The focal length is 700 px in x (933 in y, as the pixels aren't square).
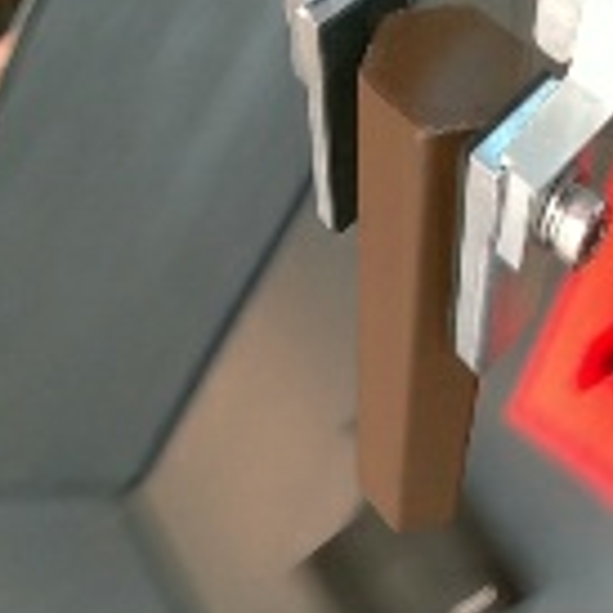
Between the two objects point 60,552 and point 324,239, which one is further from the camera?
point 60,552

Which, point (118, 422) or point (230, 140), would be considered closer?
point (230, 140)

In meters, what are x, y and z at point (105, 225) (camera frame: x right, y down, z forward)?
(-0.154, -0.046, 0.569)

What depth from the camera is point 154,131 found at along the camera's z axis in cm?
55.1

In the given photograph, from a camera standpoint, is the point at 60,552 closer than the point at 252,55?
No

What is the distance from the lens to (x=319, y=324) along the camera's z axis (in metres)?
0.54

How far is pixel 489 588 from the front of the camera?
42.2 centimetres

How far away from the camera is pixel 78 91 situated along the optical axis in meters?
0.55

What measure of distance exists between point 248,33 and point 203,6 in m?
0.03

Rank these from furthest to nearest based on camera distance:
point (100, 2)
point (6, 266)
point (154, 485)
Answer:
point (154, 485), point (6, 266), point (100, 2)

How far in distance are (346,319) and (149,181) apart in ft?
0.56

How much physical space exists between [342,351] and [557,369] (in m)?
0.18

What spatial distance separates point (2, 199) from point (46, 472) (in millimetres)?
178

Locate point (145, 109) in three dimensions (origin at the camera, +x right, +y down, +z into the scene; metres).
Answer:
(-0.118, -0.109, 0.547)

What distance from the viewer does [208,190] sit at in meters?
0.56

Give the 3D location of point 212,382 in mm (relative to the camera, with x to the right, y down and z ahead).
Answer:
(-77, 48, 593)

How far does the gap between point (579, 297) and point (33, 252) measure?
1.365 feet

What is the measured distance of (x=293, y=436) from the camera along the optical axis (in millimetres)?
538

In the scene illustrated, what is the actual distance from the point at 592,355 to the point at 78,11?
39.9 cm

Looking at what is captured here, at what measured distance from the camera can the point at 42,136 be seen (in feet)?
1.82

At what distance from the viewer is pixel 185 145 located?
21.73 inches

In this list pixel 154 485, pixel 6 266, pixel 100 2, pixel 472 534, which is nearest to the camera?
pixel 472 534

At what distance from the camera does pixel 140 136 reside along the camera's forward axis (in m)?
0.55
